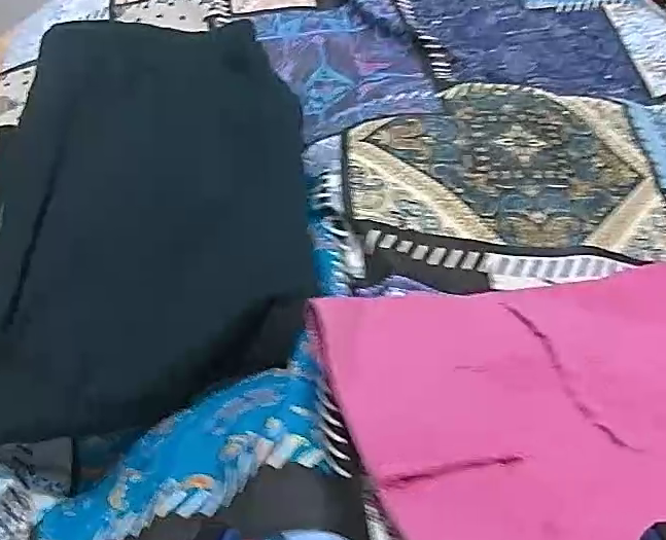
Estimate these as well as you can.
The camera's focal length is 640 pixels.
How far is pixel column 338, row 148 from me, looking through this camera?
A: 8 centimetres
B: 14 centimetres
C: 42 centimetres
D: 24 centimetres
C

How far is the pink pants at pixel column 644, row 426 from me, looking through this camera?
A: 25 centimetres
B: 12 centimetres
A

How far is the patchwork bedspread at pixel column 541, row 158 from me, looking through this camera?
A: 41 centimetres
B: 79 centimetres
A

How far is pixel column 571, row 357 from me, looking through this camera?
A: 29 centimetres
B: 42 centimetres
A

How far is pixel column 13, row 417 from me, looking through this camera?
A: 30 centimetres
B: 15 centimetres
A

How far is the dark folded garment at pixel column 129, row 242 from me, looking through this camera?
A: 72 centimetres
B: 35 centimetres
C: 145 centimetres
B

